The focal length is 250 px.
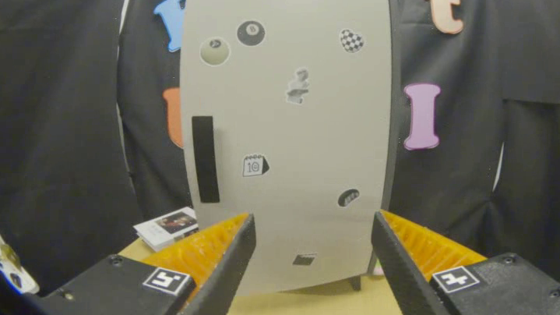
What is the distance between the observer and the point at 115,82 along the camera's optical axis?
40.66 inches

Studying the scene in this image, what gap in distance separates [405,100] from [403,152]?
0.866 feet

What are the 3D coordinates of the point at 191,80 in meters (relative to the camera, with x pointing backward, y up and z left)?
(-0.337, 0.122, 0.131)

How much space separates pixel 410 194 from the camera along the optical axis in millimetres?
1088

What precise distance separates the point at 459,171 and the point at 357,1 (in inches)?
41.84

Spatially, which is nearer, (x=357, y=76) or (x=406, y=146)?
(x=357, y=76)

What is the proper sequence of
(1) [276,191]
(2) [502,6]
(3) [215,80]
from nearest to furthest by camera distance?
1. (3) [215,80]
2. (1) [276,191]
3. (2) [502,6]

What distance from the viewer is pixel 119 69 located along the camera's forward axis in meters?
1.042

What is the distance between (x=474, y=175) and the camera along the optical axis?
997mm

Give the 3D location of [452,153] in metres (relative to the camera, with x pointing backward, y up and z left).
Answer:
(-0.995, -0.006, -0.792)

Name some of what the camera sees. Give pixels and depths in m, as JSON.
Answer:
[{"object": "shoe cabinet door", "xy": [287, 115], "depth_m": 0.395}]

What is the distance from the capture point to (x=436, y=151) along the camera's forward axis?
100.6 cm

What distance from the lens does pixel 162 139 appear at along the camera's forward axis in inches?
43.35

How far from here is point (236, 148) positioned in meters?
0.387

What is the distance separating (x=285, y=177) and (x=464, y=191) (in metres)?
1.104

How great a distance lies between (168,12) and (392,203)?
4.964 feet

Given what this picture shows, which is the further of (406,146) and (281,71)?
(406,146)

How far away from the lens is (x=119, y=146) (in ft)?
3.625
